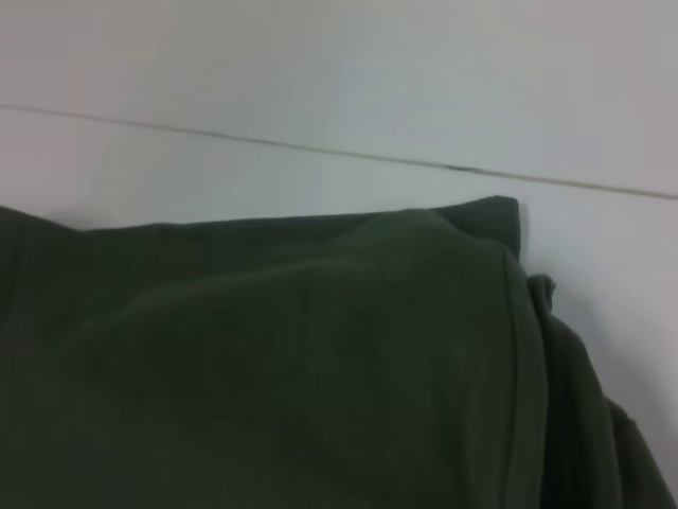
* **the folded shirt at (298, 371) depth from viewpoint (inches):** 11
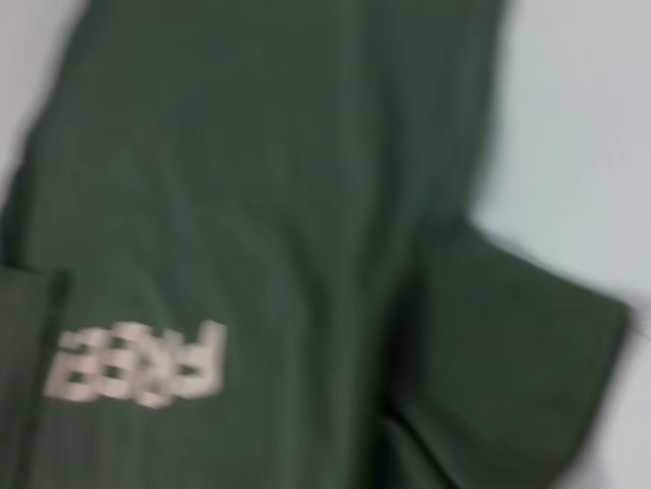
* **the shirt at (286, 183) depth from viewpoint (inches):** 16
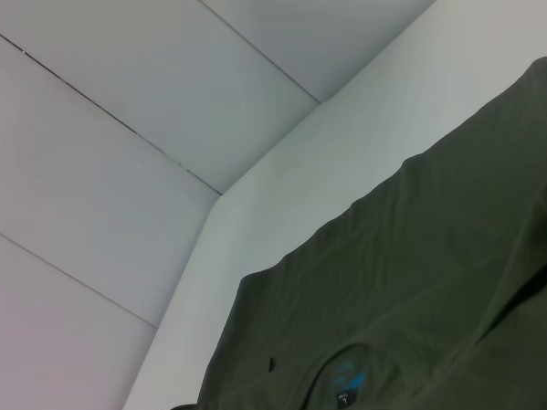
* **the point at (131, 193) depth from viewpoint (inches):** 47
